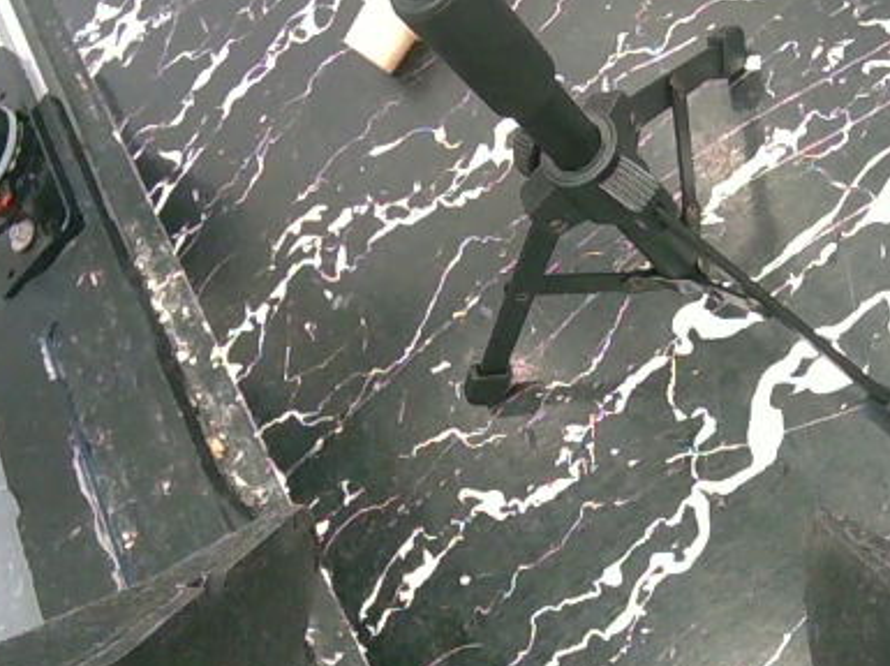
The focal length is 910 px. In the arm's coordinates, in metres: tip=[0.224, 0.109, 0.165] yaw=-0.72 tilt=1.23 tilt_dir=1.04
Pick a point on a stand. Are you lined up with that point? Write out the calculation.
Stand: at (579, 160)
Where the gripper would land if lowered straight down: (784, 615)
Error right in the picture ≈ -0.020 m
Error up in the picture ≈ 0.106 m
Picture right, in the arm's axes = (cos(yaw), sin(yaw)) = (cos(-0.72), sin(-0.72)) = (0.752, -0.659)
Picture up, in the arm's axes = (-sin(yaw), cos(yaw)) = (0.659, 0.752)
Move = error right × picture right + error up × picture up = -0.020 × (0.752, -0.659) + 0.106 × (0.659, 0.752) = (0.055, 0.093) m
Goal = tip + move = (0.224, 0.109) + (0.055, 0.093) = (0.279, 0.202) m
Distance to move = √(0.055² + 0.093²) = 0.108 m
Lined up (within 0.02 m)? 0.108 ≥ 0.02, so no
